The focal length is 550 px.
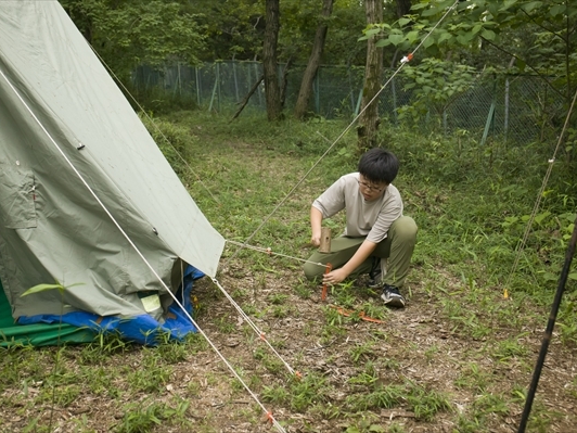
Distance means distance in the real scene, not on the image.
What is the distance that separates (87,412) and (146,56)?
8149mm

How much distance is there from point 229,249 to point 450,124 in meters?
5.12

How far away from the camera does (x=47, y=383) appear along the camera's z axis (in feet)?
7.95

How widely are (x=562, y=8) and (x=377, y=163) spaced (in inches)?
71.9

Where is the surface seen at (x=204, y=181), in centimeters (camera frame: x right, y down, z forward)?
(-96, -39, 628)

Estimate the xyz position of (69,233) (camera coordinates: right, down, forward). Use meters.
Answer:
(-1.09, 0.09, 2.73)

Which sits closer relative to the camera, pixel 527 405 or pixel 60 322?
pixel 527 405

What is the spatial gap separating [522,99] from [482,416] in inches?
220

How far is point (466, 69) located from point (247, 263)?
13.4ft

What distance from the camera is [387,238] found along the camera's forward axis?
3511 mm

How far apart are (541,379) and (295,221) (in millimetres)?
2687

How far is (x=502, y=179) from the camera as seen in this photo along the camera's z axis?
559cm

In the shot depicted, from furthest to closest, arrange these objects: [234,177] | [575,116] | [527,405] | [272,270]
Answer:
[234,177] → [575,116] → [272,270] → [527,405]

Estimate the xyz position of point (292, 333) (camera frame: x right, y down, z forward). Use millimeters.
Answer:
(21, 649, 3070)

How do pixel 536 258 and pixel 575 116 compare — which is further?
pixel 575 116

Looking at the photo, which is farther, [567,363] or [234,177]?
[234,177]

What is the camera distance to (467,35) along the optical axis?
13.0 feet

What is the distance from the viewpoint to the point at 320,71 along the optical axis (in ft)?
37.0

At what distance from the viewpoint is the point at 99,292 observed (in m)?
2.68

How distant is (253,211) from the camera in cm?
527

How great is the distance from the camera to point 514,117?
24.3 ft

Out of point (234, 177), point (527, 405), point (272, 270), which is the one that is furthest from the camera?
point (234, 177)

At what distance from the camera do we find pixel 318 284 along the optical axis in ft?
12.2
